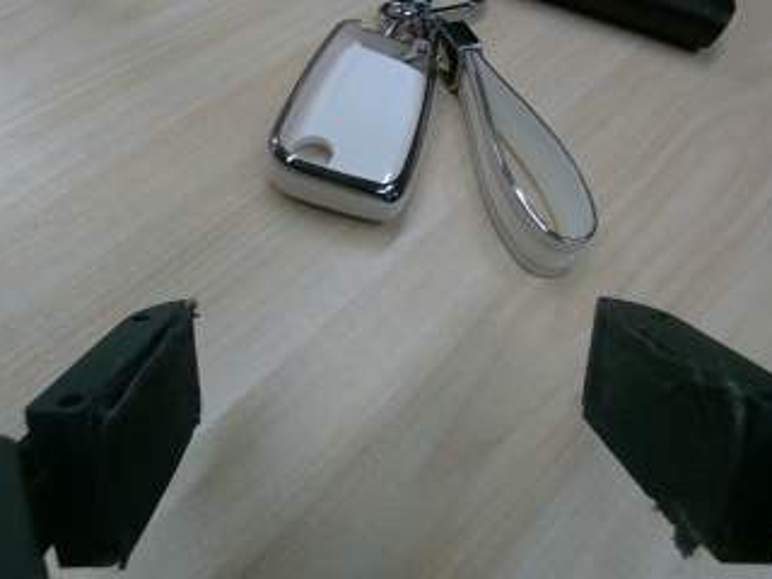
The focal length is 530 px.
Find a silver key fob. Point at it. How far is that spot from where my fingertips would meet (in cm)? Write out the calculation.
Where the fingertips would meet: at (397, 324), depth ~ 11.4 cm
Silver key fob: at (346, 136), depth ~ 14.6 cm
Ahead = object depth - fingertip depth = 14.6 - 11.4 = 3.2 cm
Right of the fingertips ~ -1.1 cm
Down from the fingertips ~ -5.0 cm
Straight-line distance = sqrt(ahead**2 + right**2 + down**2) = sqrt(3.2**2 + (-1.1)**2 + (-5.0)**2) = 6.0 cm
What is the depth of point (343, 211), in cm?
14.2
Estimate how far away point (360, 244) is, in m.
0.142
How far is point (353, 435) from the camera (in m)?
0.117
